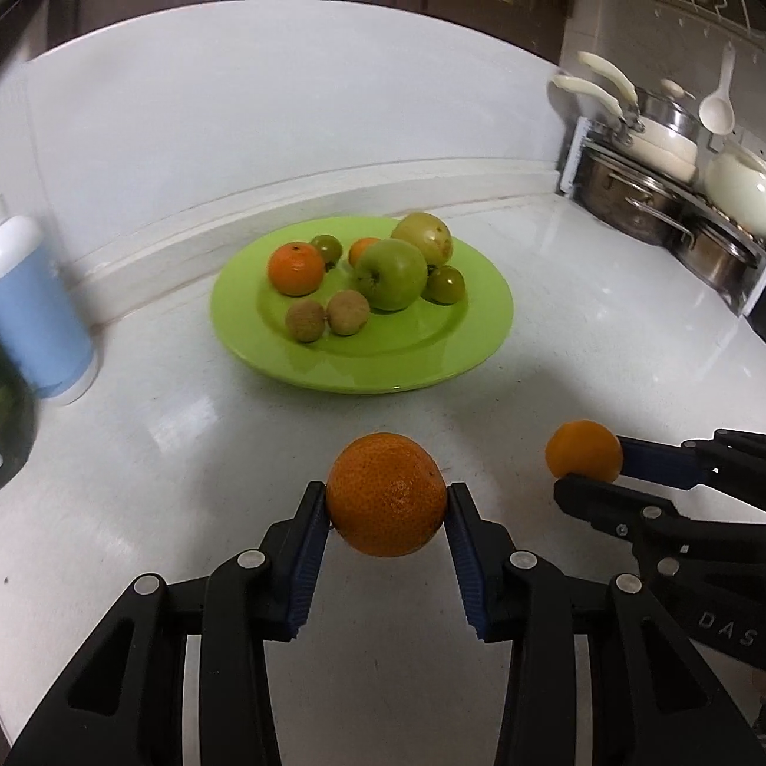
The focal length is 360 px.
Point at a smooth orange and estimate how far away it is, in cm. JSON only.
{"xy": [385, 490], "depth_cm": 10.0}
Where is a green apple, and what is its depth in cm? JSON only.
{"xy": [392, 267], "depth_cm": 22.1}
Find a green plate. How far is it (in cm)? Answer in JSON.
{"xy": [418, 347], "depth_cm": 22.4}
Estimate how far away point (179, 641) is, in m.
0.06
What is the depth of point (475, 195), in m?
0.43
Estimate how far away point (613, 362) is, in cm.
24.7
